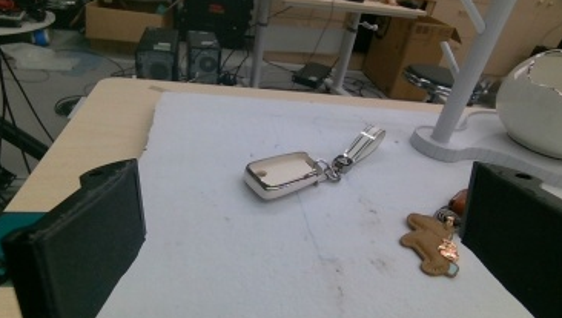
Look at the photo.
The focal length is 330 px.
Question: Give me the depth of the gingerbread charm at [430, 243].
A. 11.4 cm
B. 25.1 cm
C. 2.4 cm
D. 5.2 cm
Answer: B

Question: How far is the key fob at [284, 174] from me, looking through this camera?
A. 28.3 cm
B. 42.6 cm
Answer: A

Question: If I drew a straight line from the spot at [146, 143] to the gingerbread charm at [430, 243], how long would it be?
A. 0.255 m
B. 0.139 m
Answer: A

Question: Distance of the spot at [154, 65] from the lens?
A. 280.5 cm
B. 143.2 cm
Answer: B

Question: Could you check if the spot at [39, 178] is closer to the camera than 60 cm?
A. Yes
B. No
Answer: A

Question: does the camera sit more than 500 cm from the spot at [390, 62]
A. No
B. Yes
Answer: A

